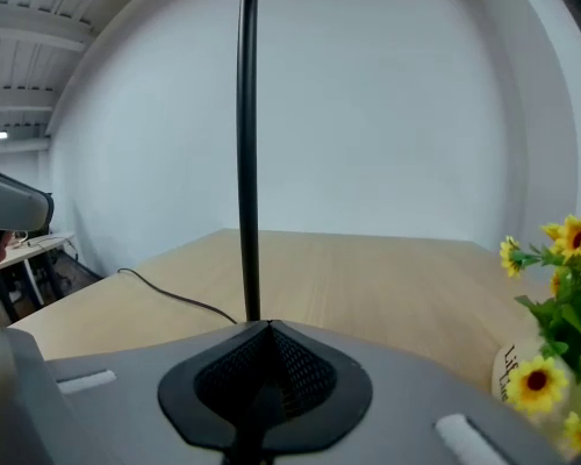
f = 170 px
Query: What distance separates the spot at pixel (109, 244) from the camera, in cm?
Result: 105.4 centimetres.
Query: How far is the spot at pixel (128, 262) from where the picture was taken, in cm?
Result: 100.5 centimetres.
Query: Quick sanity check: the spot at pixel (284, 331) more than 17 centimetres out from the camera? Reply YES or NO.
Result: NO.
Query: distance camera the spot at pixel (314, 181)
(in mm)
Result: 581 millimetres.
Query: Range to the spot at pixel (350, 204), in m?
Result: 0.572 metres.
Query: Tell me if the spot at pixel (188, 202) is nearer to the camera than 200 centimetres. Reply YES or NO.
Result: YES.
